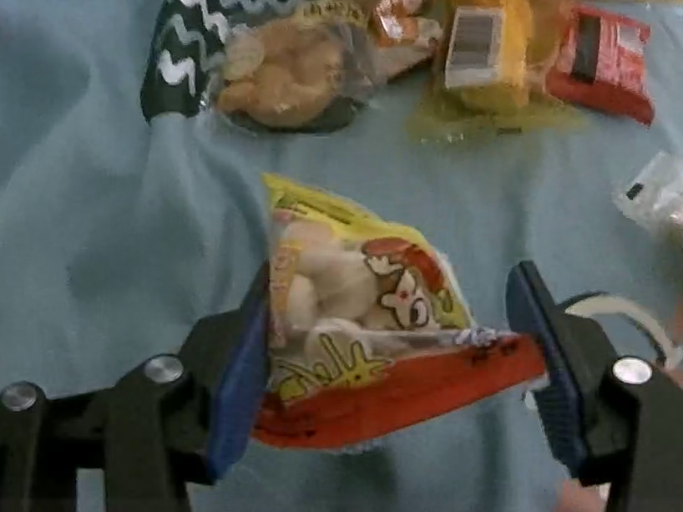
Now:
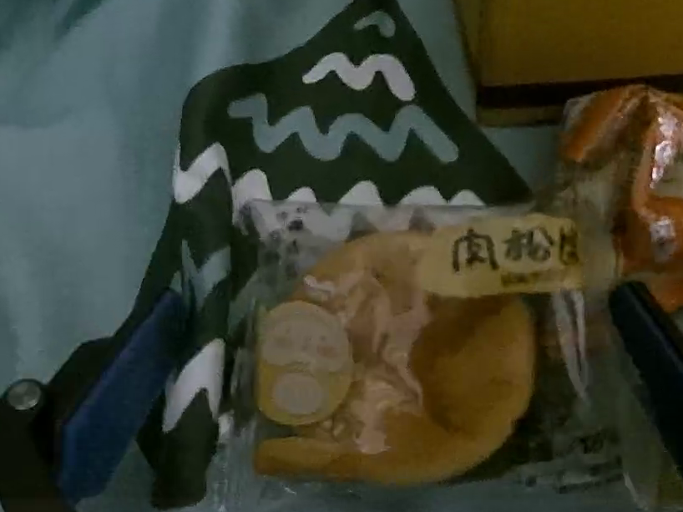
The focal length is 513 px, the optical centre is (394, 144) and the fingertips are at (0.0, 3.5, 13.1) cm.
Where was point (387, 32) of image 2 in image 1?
out of view
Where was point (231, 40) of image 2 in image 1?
out of view
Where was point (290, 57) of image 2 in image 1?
out of view
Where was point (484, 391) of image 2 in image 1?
[319, 67]
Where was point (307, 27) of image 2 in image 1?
out of view
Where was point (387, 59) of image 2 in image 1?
out of view
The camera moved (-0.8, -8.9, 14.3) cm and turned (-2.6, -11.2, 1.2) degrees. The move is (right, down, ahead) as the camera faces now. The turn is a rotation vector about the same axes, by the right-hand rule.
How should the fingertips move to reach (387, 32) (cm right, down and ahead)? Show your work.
Match in image 1: out of view, so can't triangulate
Depth ≈ 15.2 cm
Right of the camera = (x − centre x) × depth / focal length = (387 − 394) × 15.2 / 513 = -0.2 cm
Down from the camera = (y − centre y) × depth / focal length = (32 − 144) × 15.2 / 513 = -3.3 cm
From the fingertips = (right, down, depth) − fingertips = (-0.2, -3.3, 15.2) − (0.0, 3.5, 13.1) = (-0.2, -6.8, 2.1) cm
Between the fingers? no
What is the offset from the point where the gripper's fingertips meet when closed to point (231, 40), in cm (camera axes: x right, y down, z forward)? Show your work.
Match in image 1: out of view, so can't triangulate
Depth ≈ 14.6 cm
Right of the camera ≈ -4.9 cm
Down from the camera ≈ -3.1 cm
From the fingertips = (right, down, depth) − fingertips = (-4.9, -3.1, 14.6) − (0.0, 3.5, 13.1) = (-4.9, -6.6, 1.5) cm
Between the fingers? no
